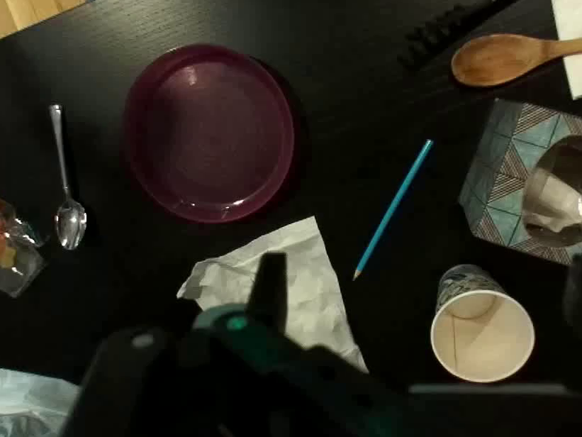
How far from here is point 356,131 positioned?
21.29 inches

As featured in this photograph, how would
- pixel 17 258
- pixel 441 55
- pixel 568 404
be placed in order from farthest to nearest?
pixel 17 258
pixel 441 55
pixel 568 404

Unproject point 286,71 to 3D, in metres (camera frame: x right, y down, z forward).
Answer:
(-0.004, -0.153, 0.544)

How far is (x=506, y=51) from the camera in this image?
49.0 cm

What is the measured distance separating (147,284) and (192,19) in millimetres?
305

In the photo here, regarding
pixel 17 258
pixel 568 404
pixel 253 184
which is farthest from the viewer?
pixel 17 258

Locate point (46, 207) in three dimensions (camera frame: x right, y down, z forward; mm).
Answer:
(-288, -13, 638)

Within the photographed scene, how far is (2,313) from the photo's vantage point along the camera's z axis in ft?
2.25

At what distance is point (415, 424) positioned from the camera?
2.97 inches

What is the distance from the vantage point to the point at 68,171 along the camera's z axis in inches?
24.32

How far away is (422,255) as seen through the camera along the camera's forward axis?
55.3 cm

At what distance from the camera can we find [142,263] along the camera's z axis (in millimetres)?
626

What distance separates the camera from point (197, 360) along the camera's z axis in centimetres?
11.3

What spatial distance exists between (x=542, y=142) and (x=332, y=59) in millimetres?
235

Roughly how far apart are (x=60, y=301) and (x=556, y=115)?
1.930 feet

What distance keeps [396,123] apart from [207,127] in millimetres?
202

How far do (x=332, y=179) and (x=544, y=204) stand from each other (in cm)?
21.3

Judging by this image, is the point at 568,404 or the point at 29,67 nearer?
the point at 568,404

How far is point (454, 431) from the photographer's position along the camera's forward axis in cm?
7.5

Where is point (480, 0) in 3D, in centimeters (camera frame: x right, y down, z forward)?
(18.3, -21.0, 49.1)

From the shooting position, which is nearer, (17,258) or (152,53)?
(152,53)

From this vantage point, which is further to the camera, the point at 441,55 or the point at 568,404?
the point at 441,55

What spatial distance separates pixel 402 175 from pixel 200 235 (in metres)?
0.24
